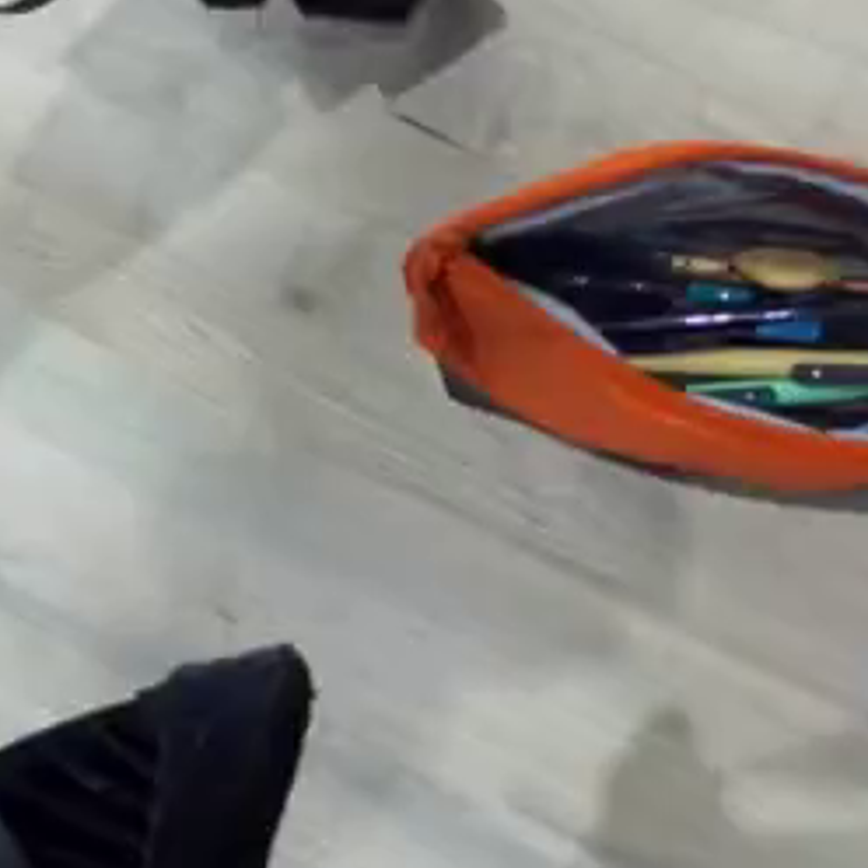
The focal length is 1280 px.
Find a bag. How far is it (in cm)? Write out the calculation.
Location: (747, 316)
Endpoints: (693, 482), (765, 147)
Span in pixels = sqrt((765 - 693)**2 + (482 - 147)**2) = 343 px
Physical span ~ 11.5 cm
Distance = focal length * physical span / span in pixels = 1280 * 11.5 / 343 = 42.9 cm
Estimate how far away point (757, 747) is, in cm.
48.1
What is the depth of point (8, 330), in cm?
52.8
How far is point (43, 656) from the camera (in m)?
0.52
